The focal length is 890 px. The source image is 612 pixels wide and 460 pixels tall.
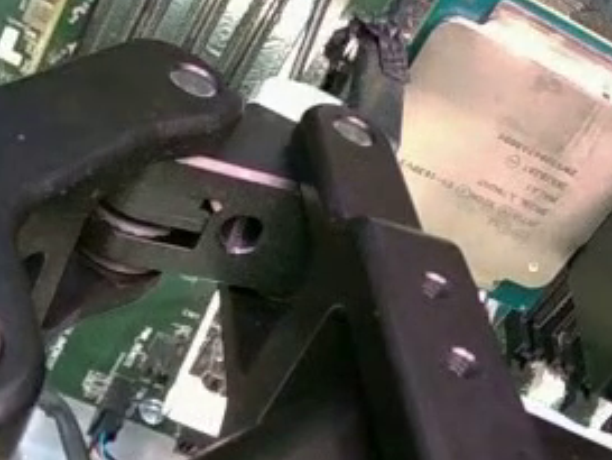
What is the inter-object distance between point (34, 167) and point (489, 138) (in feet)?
0.268

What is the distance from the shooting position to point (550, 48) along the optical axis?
14.3 centimetres

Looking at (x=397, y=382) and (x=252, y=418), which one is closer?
(x=397, y=382)

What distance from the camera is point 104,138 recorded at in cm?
9.3

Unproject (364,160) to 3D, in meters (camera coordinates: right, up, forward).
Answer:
(0.007, 0.009, 0.110)

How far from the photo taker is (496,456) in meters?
0.071

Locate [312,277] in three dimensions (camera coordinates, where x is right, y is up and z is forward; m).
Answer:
(0.001, -0.005, 0.100)

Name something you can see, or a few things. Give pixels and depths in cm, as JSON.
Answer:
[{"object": "cpu", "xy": [521, 162], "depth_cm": 14.7}]

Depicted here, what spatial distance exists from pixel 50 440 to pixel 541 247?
19.2 centimetres

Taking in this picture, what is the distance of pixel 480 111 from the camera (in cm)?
14.2

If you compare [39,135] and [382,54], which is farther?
[382,54]

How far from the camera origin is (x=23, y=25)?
0.651 ft

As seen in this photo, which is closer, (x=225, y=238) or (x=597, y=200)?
(x=225, y=238)

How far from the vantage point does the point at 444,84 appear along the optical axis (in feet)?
0.462

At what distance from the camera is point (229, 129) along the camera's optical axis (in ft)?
0.367

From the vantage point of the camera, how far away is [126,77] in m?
0.105

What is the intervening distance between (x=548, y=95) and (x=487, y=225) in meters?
0.027
